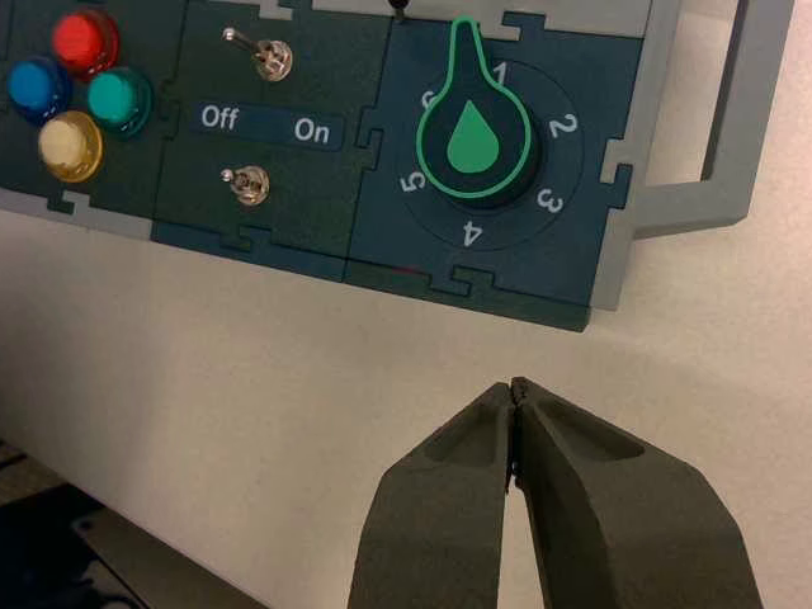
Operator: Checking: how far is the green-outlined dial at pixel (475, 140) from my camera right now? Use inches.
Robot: 7.4in
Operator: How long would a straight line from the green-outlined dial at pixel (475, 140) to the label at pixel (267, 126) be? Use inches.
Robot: 3.9in
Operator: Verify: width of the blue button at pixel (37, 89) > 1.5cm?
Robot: yep
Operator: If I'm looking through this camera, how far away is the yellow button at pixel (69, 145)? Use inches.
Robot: 9.5in
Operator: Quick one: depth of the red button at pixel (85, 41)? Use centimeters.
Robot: 23.7cm
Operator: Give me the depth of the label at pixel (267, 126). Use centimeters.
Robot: 22.8cm
